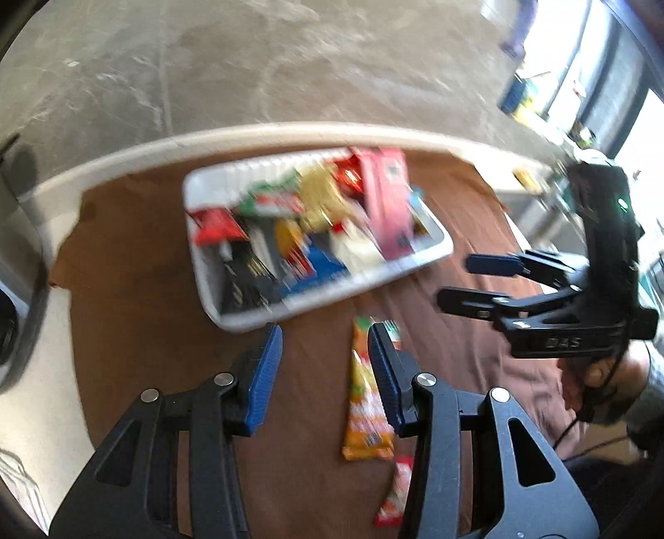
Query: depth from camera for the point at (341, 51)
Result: 0.236 m
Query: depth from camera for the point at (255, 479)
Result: 0.139 m
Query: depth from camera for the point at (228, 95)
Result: 0.242 m
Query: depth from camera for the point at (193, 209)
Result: 0.228 m
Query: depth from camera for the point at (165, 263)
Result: 0.218 m
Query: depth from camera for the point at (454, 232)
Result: 0.339 m
